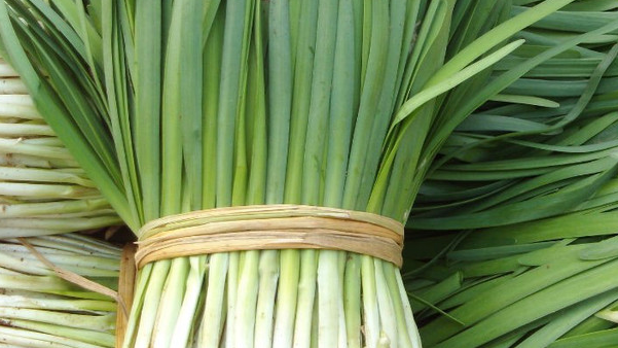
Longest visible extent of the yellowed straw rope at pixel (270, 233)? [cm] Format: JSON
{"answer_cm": 11.0}
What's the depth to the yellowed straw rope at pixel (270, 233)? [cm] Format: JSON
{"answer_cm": 59.9}
